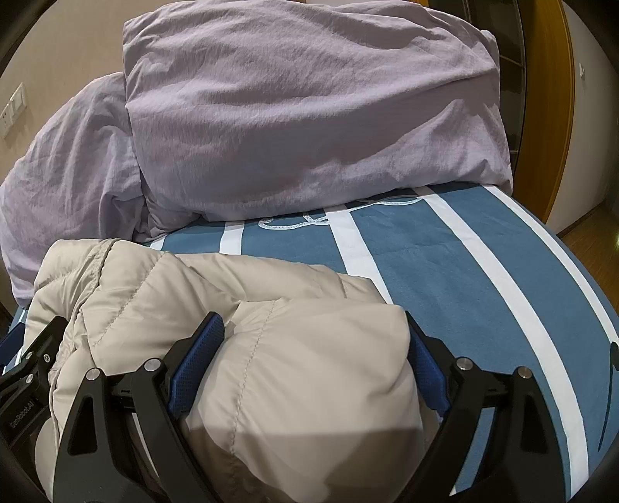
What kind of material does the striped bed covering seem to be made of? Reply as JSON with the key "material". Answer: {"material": "fabric"}
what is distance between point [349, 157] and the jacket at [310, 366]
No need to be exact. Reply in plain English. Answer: ~234 millimeters
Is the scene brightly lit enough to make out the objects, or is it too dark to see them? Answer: Bright enough to see
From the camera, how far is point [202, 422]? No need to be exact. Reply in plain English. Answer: The depth is 66 millimeters.
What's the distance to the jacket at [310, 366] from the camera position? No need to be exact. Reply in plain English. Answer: That's 87 millimeters.
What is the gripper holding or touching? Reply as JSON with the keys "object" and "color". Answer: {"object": "puffy quilted garment", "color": "beige"}
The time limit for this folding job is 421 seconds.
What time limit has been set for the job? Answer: 421 seconds
